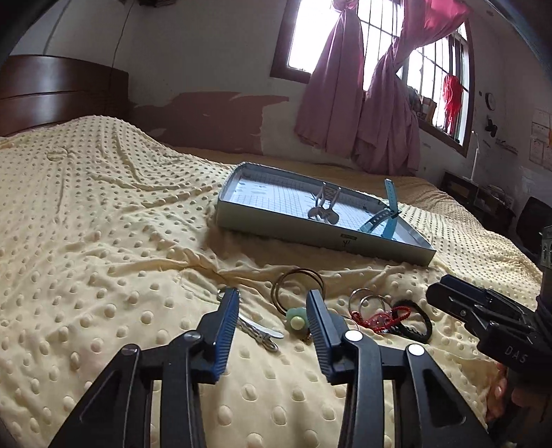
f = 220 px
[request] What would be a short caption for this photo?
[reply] Tray and small trinkets on a bed
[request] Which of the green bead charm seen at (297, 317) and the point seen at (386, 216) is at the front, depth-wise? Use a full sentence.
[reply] Of the green bead charm seen at (297, 317) and the point seen at (386, 216), the shallower in depth is the green bead charm.
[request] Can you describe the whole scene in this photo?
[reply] A grey tray holding silver and teal items sits on a bed with a cream, dotted cover, and small pieces that look like jewellery are scattered in front of it. Black gripper parts reach in from the bottom and right edges. Behind the bed are a dark wooden headboard and a tall window with pink curtains.
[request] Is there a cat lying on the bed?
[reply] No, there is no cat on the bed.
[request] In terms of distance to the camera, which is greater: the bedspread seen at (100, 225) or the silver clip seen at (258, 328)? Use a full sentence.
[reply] Between the bedspread seen at (100, 225) and the silver clip seen at (258, 328), the more distant from the lens is the bedspread.
